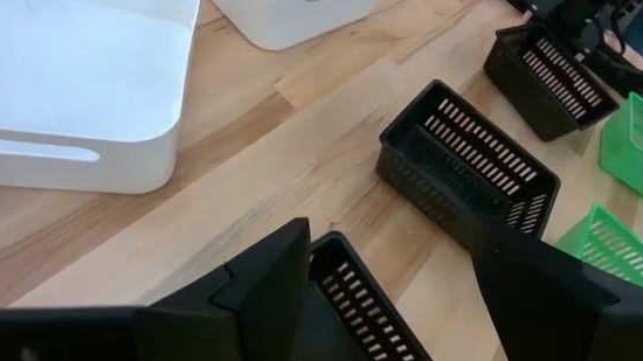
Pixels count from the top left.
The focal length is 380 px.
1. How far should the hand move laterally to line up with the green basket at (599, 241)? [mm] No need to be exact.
Estimate: 236mm right.
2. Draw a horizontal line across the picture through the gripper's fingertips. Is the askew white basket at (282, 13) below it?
No.
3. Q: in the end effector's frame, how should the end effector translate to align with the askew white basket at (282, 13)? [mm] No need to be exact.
Adjust 77mm left and 70mm up.
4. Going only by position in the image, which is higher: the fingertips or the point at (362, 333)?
In the image, the fingertips appear higher than the point at (362, 333).
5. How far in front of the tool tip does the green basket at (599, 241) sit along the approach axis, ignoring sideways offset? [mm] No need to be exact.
Looks like 234mm.
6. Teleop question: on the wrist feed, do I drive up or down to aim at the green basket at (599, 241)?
Nudge it down.
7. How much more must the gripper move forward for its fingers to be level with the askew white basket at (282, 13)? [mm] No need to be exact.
275mm.
